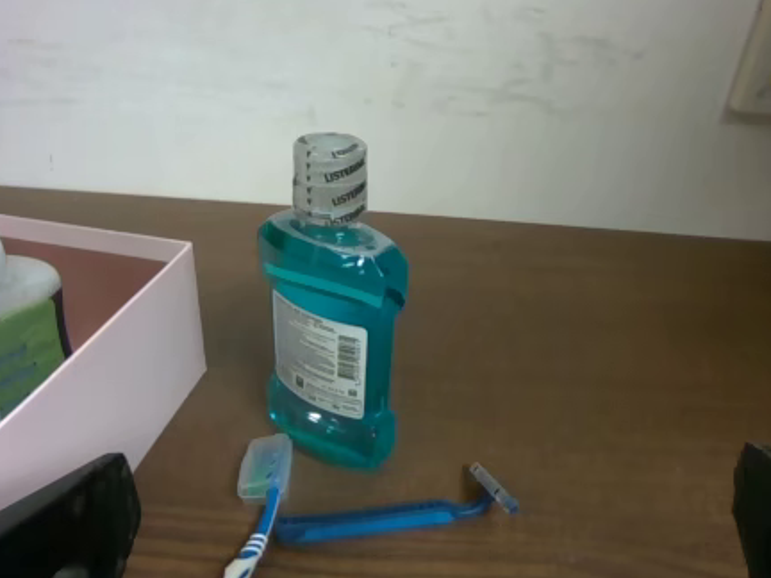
1. Given the gripper's current pointing direction, how far ahead of the fingertips is the mouthwash at (334, 264)?
16.0 cm
2. Measured only along the gripper's pointing direction, how far away from the fingertips is the blue razor at (298, 530)?
12.3 cm
3. Determine whether the mouthwash at (334, 264) is positioned to the right of the gripper in the frame.
nope
4. left/right distance from the fingertips to the toothbrush at (266, 464)
left by 7.8 cm
5. According to the camera on the gripper, do we move up or down to point at the blue razor at (298, 530)?
down
6. How far to go forward till I'm level with the toothbrush at (266, 464)?
16.0 cm
